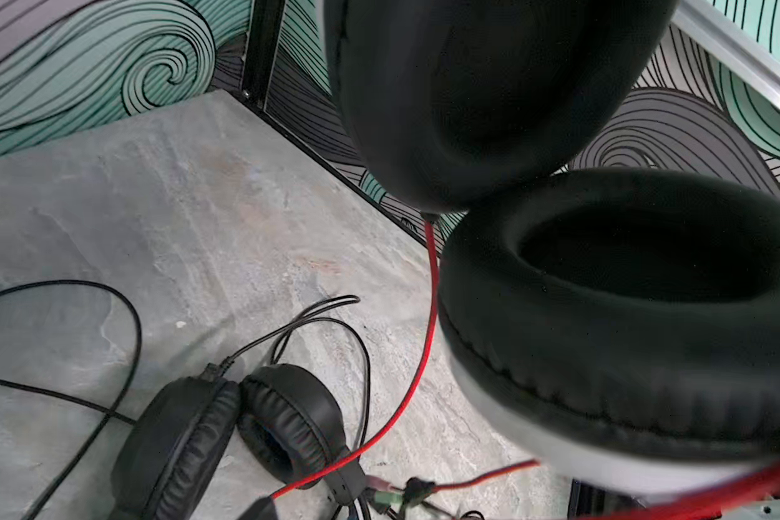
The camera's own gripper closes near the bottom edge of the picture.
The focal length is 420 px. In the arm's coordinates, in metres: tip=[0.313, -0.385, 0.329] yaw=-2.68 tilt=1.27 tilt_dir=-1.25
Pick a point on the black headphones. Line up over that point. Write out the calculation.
Black headphones: at (665, 321)
Where the gripper would land: below the image
Gap right in the image ≈ 0.017 m
Gap up in the image ≈ 0.015 m
Image right, in the arm's axes = (cos(yaw), sin(yaw)) = (cos(-2.68), sin(-2.68)) = (-0.895, -0.445)
Image up, in the arm's axes = (-sin(yaw), cos(yaw)) = (0.445, -0.895)
Move = gap right × image right + gap up × image up = 0.017 × (-0.895, -0.445) + 0.015 × (0.445, -0.895) = (-0.009, -0.021) m
Target = tip + move = (0.313, -0.385) + (-0.009, -0.021) = (0.304, -0.406) m
Length of the move = √((-0.009)² + (-0.021)²) = 0.023 m
Lined up to begin with (within 0.02 m)? 0.023 ≥ 0.02, so no
